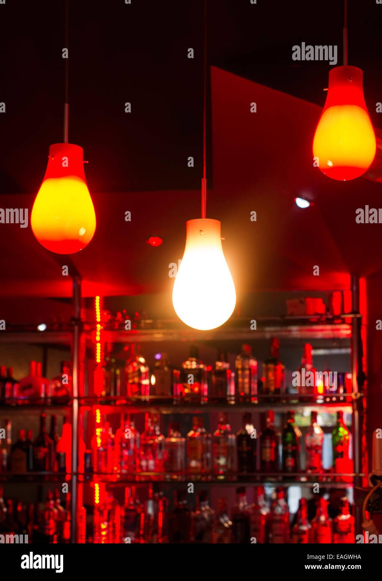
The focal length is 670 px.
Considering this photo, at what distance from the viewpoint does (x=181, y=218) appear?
9.33 feet

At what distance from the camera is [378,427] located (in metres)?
3.13

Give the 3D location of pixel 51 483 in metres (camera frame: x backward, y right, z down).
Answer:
(-3.19, -0.66, 0.92)

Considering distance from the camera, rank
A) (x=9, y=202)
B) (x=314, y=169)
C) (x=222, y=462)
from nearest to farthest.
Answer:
(x=314, y=169) → (x=9, y=202) → (x=222, y=462)

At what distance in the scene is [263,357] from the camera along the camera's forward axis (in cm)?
339

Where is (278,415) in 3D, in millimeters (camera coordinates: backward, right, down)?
(-3283, 430, 613)

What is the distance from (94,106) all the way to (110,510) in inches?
76.8

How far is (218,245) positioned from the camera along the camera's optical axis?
152 cm

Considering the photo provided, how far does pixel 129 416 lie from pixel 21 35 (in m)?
1.94

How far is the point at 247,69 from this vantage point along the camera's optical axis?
76.4 inches

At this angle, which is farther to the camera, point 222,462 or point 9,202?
point 222,462

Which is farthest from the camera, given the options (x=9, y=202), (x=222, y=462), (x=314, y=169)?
(x=222, y=462)

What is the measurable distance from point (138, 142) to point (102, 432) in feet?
5.17

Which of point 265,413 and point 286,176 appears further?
point 265,413

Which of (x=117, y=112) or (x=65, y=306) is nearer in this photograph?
(x=117, y=112)

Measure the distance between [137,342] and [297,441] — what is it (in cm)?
95

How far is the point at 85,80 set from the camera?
2.21m

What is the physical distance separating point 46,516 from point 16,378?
0.73 m

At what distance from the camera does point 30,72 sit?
220 cm

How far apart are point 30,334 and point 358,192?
1887mm

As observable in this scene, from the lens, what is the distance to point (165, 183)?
256 cm

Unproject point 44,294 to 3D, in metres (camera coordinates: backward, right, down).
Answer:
(-3.59, -0.78, 0.02)

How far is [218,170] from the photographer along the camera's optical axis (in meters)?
2.43
